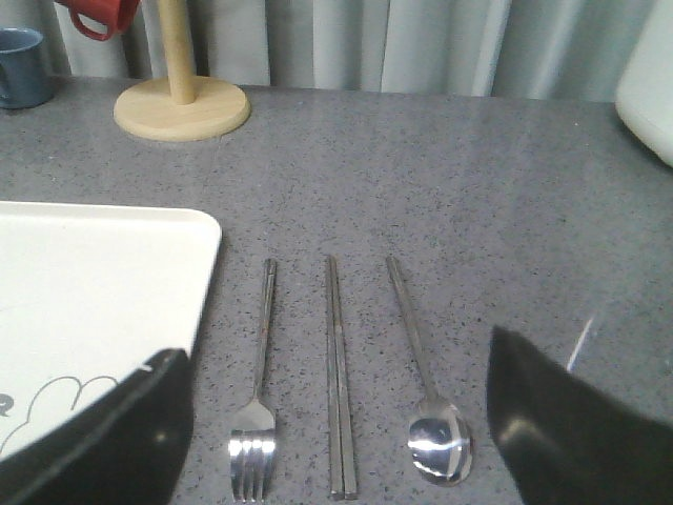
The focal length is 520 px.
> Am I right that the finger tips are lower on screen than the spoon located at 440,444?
No.
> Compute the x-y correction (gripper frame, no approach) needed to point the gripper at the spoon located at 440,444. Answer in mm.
57 millimetres right and 144 millimetres down.
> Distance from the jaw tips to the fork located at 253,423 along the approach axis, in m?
0.148 metres.
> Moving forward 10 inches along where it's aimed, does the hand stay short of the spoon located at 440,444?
No.
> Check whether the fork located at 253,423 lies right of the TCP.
No.
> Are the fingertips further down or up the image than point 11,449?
Up.
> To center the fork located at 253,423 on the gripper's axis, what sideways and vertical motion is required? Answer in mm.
50 millimetres left and 135 millimetres down.
